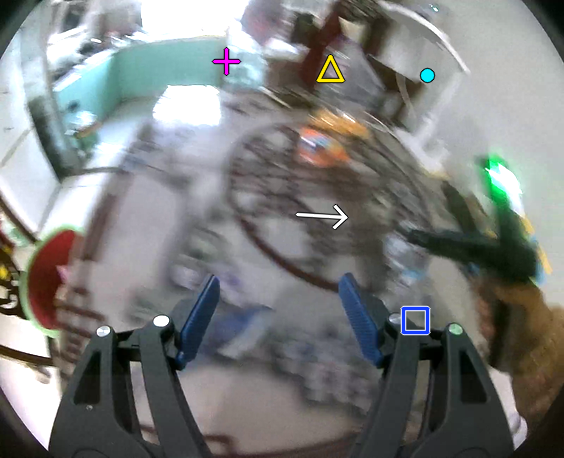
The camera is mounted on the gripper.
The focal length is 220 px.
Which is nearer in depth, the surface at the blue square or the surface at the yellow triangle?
surface at the blue square
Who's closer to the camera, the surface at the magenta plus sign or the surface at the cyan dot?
surface at the cyan dot
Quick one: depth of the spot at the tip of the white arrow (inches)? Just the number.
13.9
